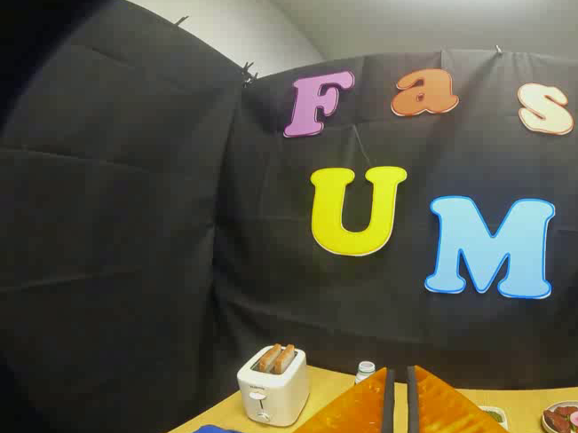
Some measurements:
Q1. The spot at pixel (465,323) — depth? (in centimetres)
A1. 64.6 centimetres

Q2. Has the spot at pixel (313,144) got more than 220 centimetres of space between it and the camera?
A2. no

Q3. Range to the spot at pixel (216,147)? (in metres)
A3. 1.096 metres

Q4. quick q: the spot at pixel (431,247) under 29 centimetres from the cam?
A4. no

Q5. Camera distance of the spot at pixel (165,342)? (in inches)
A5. 33.1 inches

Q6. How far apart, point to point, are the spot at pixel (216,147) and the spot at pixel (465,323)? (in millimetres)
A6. 1107 millimetres

